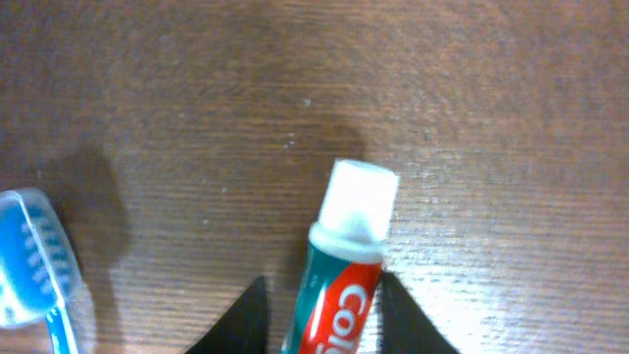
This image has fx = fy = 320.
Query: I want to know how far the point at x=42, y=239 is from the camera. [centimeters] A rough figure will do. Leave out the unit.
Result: 9
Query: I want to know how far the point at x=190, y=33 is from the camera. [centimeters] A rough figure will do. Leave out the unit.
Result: 9
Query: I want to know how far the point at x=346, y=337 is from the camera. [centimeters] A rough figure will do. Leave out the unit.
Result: 8
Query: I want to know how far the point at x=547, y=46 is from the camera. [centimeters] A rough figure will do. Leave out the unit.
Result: 9
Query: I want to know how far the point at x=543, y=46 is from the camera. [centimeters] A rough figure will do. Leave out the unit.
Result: 9
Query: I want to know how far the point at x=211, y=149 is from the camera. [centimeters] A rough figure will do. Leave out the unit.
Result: 10
